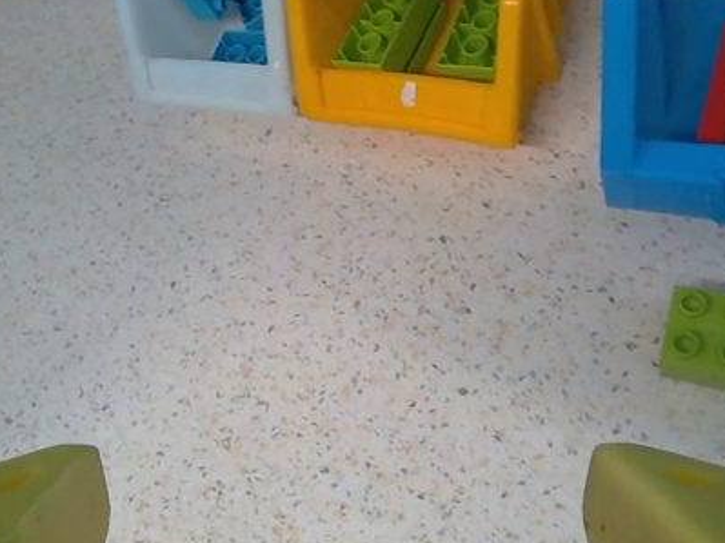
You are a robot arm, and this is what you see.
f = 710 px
Relative to the green lego at pixel column 713, row 345, is the yellow bin at pixel column 486, row 113 on the left or the right in the image? left
With respect to the picture, does the yellow bin at pixel column 486, row 113 head down or up to reach the green lego at pixel column 713, row 345? down
